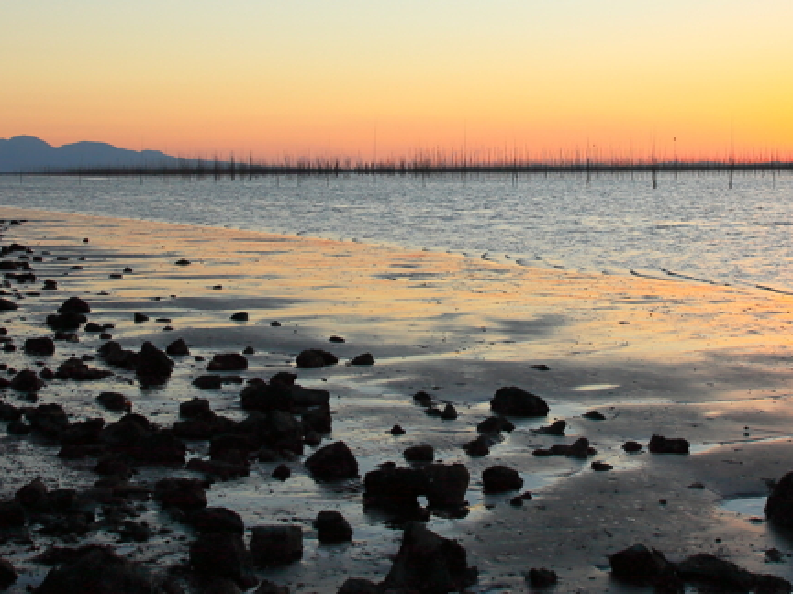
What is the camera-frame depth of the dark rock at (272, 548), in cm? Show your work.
Edges: (248, 548), (303, 548)
Real size parallel to the image plane ≈ 37.2 cm
Size in the image = 303 − 248 = 55 px
Focal length ≈ 1050 px
Distance = focal length × real size ÷ size in the image = 1050 × 37.2 ÷ 55 = 710.2 cm
